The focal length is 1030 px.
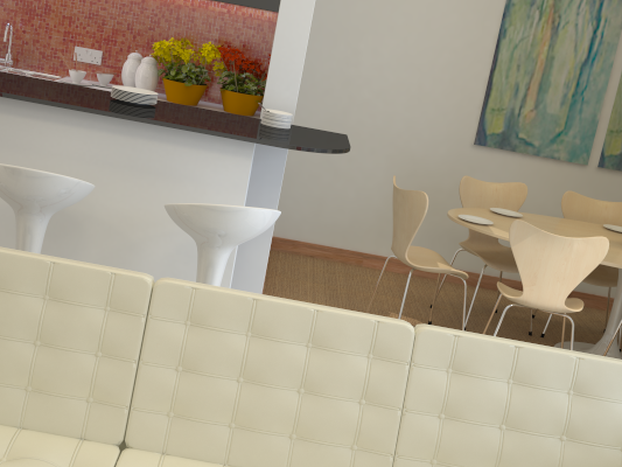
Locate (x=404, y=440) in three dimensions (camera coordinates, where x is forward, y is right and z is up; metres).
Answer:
(3.02, 0.27, -0.60)

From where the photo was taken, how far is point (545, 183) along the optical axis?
7534 mm

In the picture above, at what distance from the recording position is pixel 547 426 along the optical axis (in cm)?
305

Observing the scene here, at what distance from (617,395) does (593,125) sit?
4664mm

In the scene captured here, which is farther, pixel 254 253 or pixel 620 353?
pixel 620 353

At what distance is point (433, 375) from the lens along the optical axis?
304 centimetres

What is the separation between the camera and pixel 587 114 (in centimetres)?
741

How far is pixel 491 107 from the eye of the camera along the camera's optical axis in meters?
7.40

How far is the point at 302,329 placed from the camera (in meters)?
3.03

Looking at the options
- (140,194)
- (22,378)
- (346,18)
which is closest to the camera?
(22,378)

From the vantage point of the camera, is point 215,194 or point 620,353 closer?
point 215,194

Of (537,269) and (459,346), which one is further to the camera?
(537,269)

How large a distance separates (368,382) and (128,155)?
179 centimetres

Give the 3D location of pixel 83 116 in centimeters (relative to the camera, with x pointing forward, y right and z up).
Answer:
(431, -96, 49)

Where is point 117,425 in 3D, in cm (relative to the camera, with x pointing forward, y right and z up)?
(298, -56, -56)

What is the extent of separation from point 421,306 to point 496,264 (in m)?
0.64

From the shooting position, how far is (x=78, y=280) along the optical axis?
9.83 feet

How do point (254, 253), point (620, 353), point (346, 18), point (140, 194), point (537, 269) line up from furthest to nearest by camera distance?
point (346, 18) → point (620, 353) → point (537, 269) → point (254, 253) → point (140, 194)

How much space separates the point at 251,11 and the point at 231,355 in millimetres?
4672

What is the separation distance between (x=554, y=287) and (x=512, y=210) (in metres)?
1.47

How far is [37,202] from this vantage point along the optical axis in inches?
153

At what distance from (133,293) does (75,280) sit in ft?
0.57

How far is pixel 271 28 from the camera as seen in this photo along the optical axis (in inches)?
287
